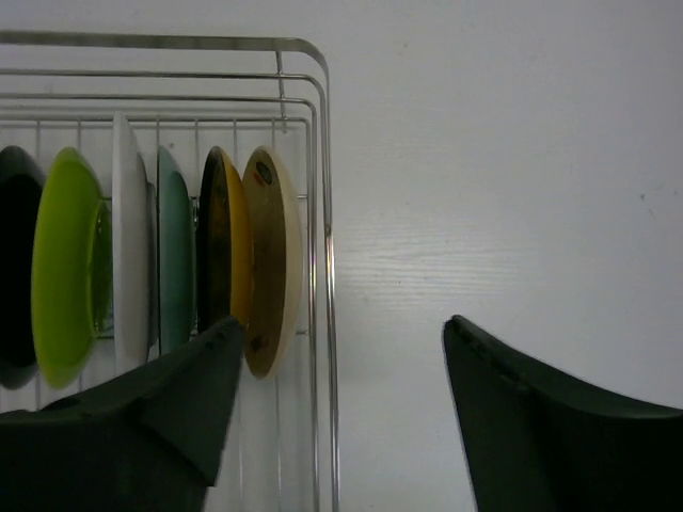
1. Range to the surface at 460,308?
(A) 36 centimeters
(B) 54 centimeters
(A) 36 centimeters
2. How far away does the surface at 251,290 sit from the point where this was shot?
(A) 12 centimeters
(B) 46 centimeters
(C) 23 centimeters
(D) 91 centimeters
(C) 23 centimeters
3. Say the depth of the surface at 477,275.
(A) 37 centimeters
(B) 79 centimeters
(A) 37 centimeters
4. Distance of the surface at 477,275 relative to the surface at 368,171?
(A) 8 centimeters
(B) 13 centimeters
(B) 13 centimeters
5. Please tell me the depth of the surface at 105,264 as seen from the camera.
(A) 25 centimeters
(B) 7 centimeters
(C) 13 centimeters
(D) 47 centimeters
(A) 25 centimeters
